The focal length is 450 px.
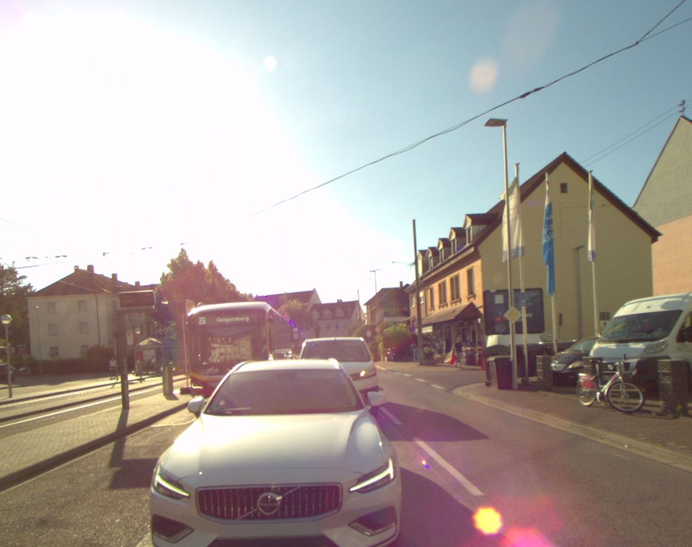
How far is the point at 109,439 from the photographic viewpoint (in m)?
8.07

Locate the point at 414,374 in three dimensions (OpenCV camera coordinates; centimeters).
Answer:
(371, 558, 2454)

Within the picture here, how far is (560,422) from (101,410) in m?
13.3

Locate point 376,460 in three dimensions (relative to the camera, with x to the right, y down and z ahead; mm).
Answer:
(236, 1448, 3336)

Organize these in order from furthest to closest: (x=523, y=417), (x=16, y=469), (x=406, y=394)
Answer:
(x=406, y=394), (x=523, y=417), (x=16, y=469)

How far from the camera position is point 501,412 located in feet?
36.0

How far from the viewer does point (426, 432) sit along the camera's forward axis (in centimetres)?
854

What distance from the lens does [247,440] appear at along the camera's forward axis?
3562 millimetres

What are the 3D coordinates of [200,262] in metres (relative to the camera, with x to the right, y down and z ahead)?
(-18.24, -1.10, 56.78)

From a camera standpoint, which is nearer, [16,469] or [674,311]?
[16,469]

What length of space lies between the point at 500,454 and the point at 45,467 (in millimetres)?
6846

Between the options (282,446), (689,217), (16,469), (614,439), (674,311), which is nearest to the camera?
(282,446)

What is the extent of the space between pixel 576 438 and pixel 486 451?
213cm

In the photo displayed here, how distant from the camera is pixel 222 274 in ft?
220

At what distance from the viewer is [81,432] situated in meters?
9.03

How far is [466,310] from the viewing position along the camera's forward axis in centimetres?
3058

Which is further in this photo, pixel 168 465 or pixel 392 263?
pixel 392 263

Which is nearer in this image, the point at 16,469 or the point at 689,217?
the point at 16,469

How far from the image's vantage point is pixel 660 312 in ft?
38.1

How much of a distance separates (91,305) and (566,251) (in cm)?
5449

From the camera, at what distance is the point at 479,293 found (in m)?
30.2

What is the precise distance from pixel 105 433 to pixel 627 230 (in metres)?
32.4

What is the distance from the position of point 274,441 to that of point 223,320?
11.0 metres
